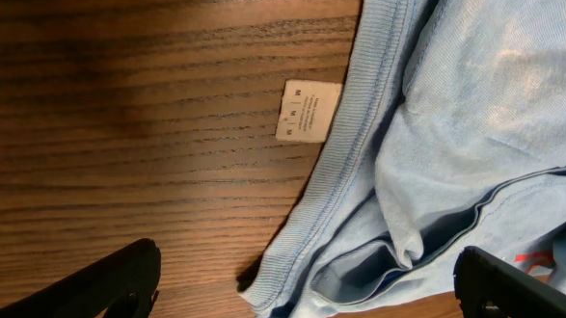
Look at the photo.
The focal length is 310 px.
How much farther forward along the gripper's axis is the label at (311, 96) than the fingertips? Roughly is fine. Approx. 0.05 m.
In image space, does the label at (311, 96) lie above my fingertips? Yes.
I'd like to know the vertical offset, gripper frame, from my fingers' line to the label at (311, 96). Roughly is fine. 0.03 m up.
